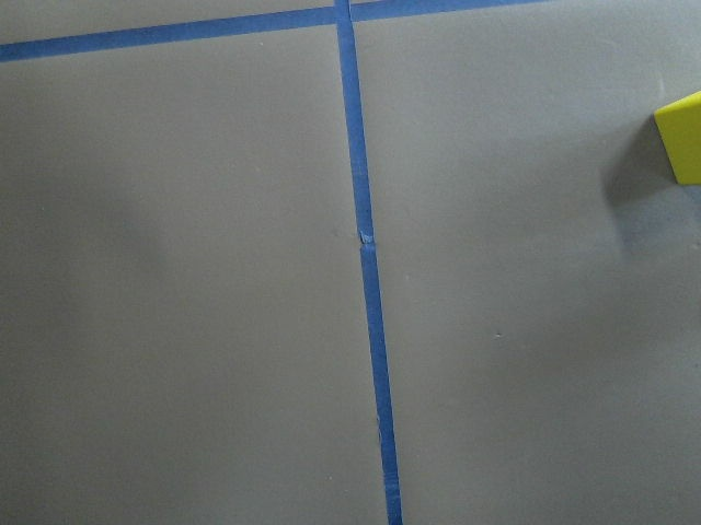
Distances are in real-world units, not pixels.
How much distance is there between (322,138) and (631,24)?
196 millimetres

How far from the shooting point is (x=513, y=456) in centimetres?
33.8

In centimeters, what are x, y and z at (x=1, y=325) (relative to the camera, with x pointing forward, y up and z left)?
(32.3, -3.9, 22.3)

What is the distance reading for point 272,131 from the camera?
308 millimetres

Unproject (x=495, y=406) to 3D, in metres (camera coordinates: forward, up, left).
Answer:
(0.333, -0.093, -0.095)

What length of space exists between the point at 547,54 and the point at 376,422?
0.25 m

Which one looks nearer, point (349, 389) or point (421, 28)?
point (421, 28)

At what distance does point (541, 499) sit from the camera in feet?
1.12

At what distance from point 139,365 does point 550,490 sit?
0.28 metres

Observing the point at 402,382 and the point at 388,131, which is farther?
the point at 402,382

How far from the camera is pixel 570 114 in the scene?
1.012 feet

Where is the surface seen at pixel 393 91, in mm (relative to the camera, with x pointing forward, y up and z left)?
(306, 105, -26)

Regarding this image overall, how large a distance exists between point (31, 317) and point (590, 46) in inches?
15.13

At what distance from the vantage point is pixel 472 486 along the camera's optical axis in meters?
0.34

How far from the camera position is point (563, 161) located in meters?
0.31

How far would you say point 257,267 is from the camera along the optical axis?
0.32 meters

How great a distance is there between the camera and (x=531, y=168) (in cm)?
31.3

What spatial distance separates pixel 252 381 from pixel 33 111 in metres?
0.21

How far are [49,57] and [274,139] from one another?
0.465 ft

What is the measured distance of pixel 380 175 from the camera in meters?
0.31
